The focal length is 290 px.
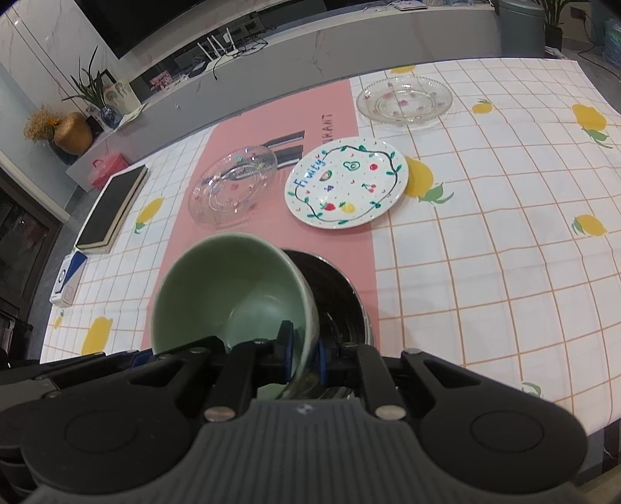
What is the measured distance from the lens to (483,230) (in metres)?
0.24

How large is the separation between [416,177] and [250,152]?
0.834 ft

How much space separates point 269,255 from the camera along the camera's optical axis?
0.446 ft

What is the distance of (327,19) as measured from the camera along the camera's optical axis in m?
1.14

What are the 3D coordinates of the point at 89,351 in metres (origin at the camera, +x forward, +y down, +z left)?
(0.363, 0.147, 0.356)

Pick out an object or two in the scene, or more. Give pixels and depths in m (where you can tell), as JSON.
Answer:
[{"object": "black book", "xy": [113, 206], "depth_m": 0.515}, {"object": "white fruit-pattern plate", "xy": [345, 182], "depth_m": 0.328}, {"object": "large glass plate", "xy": [233, 186]}, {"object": "smaller glass plate", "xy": [403, 101]}, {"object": "steel bowl", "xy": [341, 295]}]

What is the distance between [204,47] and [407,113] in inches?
60.11

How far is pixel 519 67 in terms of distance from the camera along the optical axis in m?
0.34

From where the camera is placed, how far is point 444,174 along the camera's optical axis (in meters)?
0.29

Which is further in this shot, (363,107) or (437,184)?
(363,107)

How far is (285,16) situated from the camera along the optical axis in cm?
119.2

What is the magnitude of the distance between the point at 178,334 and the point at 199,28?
1801 mm

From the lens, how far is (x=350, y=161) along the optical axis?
34.5 cm

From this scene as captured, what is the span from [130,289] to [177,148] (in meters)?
0.35

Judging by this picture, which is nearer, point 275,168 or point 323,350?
point 323,350

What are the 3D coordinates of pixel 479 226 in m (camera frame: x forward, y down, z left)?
(0.249, -0.034, -0.170)

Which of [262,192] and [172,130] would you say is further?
[172,130]

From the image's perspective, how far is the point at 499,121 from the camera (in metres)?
0.30
